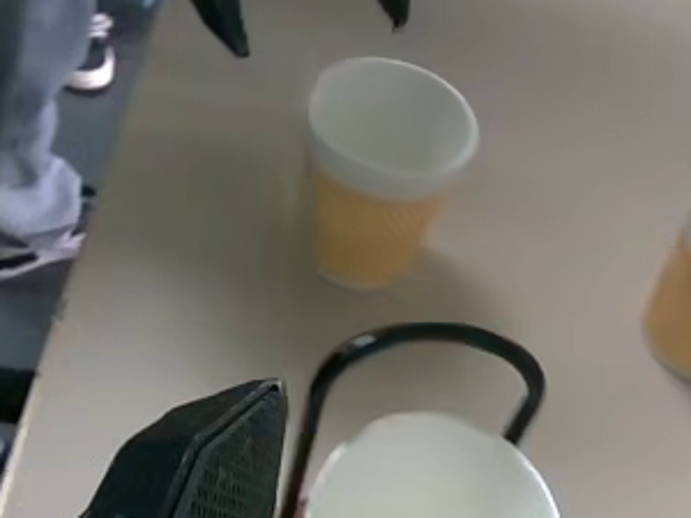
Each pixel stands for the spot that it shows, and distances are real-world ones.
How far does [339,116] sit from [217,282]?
0.09 metres

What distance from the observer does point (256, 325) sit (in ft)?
1.34

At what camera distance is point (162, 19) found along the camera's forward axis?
55.4 centimetres

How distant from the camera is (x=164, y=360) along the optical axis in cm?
38.9

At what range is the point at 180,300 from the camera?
1.346 ft

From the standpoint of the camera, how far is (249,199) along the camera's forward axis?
1.503 feet

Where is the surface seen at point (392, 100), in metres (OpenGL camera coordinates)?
(0.022, 0.071, -0.408)

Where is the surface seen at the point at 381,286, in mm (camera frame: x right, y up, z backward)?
(18, -13, -433)

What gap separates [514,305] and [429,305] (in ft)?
0.14

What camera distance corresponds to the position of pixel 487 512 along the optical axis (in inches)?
10.60

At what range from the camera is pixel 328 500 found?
255 mm

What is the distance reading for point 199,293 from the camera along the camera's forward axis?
415 mm

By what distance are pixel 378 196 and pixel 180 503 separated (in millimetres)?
307

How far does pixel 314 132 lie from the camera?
14.83 inches

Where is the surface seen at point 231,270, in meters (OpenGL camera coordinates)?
(-0.051, -0.005, -0.426)

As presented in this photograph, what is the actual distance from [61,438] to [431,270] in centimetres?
18.5
